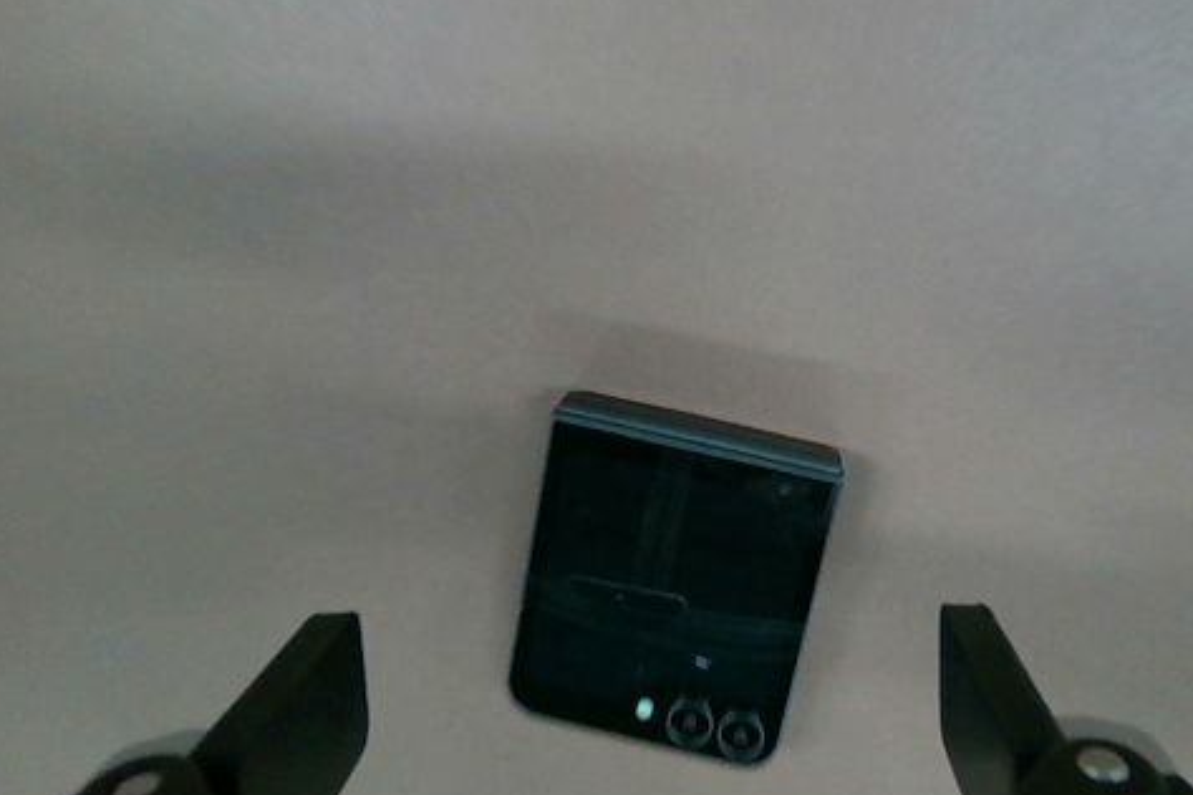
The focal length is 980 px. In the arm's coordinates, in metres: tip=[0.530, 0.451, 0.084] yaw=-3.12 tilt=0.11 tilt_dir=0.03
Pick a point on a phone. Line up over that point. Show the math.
Phone: at (677, 574)
Where the gripper would land: (702, 487)
Gap right in the image ≈ -0.007 m
Gap up in the image ≈ -0.023 m
Image right, in the arm's axes = (cos(yaw), sin(yaw)) = (cos(-3.12), sin(-3.12)) = (-1.000, -0.022)
Image up, in the arm's axes = (-sin(yaw), cos(yaw)) = (0.022, -1.000)
Move = gap right × image right + gap up × image up = -0.007 × (-1.000, -0.022) + (-0.023) × (0.022, -1.000) = (0.006, 0.023) m
Target = tip + move = (0.530, 0.451) + (0.006, 0.023) = (0.536, 0.474) m
Length of the move = √(0.006² + 0.023²) = 0.024 m
Lined up before the move (within 0.02 m)? 0.024 ≥ 0.02, so no
